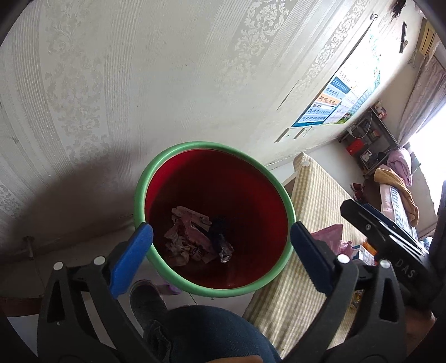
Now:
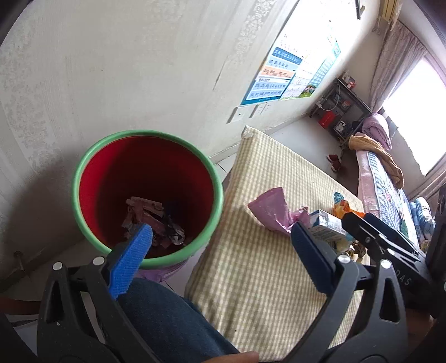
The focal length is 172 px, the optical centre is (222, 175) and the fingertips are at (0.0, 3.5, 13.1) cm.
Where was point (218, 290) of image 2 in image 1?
[278, 314]
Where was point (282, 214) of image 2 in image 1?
[336, 248]
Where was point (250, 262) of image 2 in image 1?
[304, 288]
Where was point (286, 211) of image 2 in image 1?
[339, 245]
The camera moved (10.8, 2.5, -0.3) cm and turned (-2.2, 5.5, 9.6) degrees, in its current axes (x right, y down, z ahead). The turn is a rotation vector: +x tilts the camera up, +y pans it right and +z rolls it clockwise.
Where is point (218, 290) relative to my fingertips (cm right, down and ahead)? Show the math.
Match in image 1: (278, 314)
Lens distortion: too large to triangulate
Depth by eye: about 21.4 cm
Right of the camera: about -0.5 cm
Down from the camera: about 17.1 cm
Offset = (right, down, depth) - fingertips = (-0.5, 17.1, 21.4) - (0.0, 3.5, 13.1) = (-0.5, 13.6, 8.3) cm
If I closed now, would that point be between the fingertips? no
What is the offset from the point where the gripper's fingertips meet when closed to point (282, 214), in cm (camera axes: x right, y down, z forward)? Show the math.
Match in image 1: (336, 248)
Lens distortion: too large to triangulate
Depth by eye: about 28.5 cm
Right of the camera: about 10.7 cm
Down from the camera: about 7.0 cm
Offset = (right, down, depth) - fingertips = (10.7, 7.0, 28.5) - (0.0, 3.5, 13.1) = (10.7, 3.5, 15.4) cm
If I closed now, would that point be between the fingertips? no
